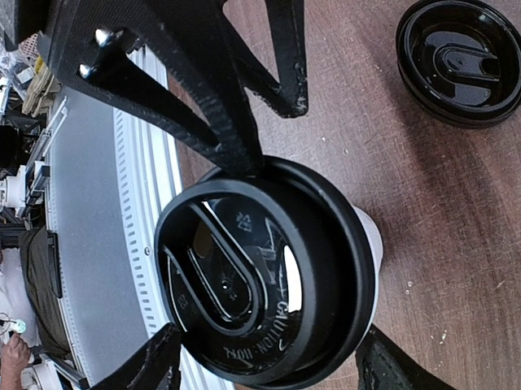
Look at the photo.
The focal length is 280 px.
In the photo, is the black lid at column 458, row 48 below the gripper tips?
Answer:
no
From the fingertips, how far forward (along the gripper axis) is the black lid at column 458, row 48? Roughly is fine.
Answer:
10 centimetres
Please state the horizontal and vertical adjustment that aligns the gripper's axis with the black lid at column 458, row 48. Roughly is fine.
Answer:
right: 12 centimetres / up: 12 centimetres
